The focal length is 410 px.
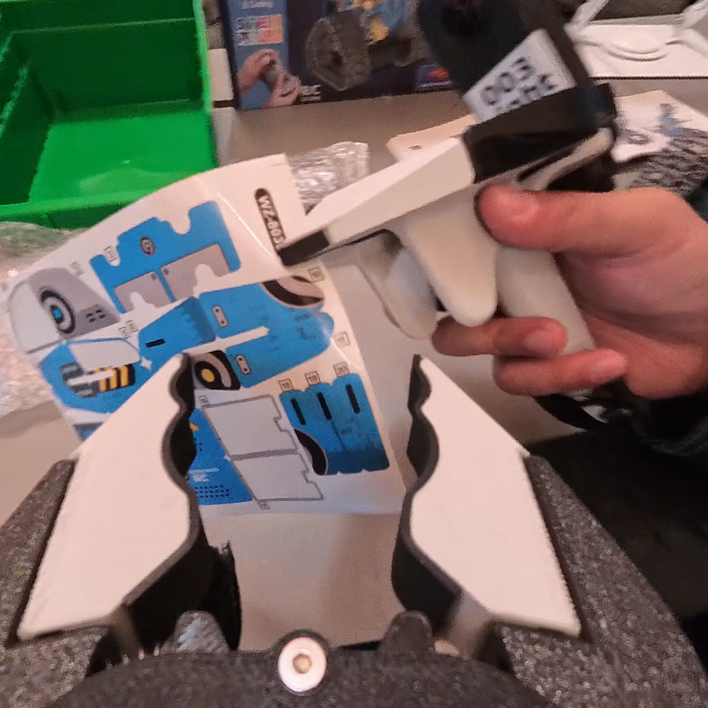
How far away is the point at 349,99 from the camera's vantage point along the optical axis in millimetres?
553

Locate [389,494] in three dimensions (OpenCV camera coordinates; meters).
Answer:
(0.012, 0.054, 0.154)

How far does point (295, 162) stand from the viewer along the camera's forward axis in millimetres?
373

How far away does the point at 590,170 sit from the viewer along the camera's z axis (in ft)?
0.678

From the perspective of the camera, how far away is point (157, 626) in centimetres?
5.9

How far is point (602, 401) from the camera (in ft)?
0.726

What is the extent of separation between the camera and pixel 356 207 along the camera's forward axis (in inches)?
5.11

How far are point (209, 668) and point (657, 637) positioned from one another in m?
0.062

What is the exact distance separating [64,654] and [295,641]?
0.031 meters

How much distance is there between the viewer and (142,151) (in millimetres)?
457

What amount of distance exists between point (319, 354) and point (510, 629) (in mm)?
94

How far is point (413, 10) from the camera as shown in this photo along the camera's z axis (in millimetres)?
495

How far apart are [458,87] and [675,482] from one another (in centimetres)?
23.8

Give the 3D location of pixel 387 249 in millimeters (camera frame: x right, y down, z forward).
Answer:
(11, -40, 173)

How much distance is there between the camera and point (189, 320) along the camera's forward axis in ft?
0.450

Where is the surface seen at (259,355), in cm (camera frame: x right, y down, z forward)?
(-3.3, 0.1, 13.9)
